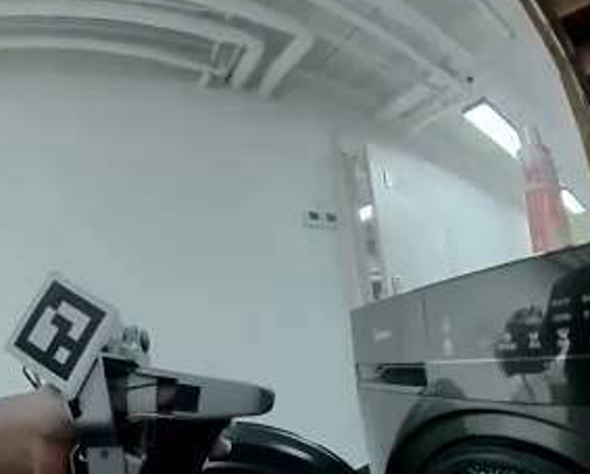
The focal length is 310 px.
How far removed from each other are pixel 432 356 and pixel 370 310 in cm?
15.4

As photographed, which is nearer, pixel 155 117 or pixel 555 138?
pixel 155 117

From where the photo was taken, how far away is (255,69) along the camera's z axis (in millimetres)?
1795

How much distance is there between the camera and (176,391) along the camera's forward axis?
209 mm

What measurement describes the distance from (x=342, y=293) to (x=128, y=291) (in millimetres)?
1030

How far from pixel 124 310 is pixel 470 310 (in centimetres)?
133.3

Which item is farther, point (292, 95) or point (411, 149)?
point (411, 149)

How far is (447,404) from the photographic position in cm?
28.2

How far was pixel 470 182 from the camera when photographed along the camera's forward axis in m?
2.72

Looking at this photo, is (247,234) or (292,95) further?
(292,95)

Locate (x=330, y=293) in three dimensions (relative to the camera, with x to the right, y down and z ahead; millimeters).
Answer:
(181, 294, 1699)

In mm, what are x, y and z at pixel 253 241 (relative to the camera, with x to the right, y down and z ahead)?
(-199, 17, 1618)

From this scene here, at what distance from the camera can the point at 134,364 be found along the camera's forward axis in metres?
0.21

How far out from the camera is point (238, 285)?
151.0cm

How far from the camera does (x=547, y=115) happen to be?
219.2 centimetres

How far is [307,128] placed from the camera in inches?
78.84

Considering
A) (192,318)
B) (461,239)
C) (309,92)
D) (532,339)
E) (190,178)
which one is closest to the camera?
(532,339)

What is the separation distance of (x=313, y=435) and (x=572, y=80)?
8.001ft

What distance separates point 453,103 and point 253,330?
6.359ft

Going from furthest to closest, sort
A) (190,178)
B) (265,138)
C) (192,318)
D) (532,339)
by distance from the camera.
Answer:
(265,138), (190,178), (192,318), (532,339)

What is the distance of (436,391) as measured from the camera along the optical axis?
300 millimetres

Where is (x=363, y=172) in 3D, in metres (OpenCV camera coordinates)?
(0.403, -0.409, 2.003)

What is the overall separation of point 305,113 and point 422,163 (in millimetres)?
963
